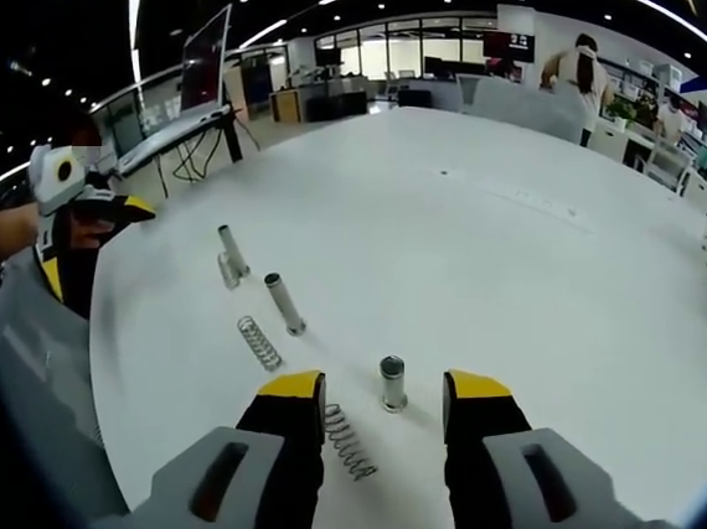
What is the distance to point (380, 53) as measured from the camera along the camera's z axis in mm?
4454

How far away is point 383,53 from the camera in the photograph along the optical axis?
4432mm

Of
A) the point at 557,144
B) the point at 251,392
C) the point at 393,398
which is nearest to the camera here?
the point at 393,398

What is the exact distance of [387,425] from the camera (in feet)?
0.449

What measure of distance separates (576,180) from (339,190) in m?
0.463

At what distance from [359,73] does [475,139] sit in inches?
220.75

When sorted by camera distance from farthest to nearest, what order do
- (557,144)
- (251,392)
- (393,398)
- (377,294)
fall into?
(557,144) > (377,294) > (251,392) > (393,398)

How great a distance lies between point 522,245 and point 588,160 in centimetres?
58.1

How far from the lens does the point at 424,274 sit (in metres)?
0.229

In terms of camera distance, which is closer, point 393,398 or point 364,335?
point 393,398

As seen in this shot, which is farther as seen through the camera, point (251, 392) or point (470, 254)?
point (470, 254)

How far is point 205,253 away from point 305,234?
138mm

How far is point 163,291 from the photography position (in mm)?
255

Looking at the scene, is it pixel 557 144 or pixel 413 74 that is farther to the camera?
pixel 413 74

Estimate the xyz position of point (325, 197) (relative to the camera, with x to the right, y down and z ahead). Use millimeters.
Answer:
(-41, -96, 367)

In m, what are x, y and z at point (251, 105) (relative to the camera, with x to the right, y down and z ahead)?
(-2.284, -3.389, 4.626)

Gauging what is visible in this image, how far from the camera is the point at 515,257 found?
0.752 ft

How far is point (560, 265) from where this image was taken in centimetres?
21.0

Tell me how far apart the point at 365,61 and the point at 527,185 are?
6.184m

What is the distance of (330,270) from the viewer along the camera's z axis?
24.8cm

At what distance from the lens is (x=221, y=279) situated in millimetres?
259

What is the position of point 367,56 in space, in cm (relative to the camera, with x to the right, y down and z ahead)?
(20.9, -467.0, 453.8)

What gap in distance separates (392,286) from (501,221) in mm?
169
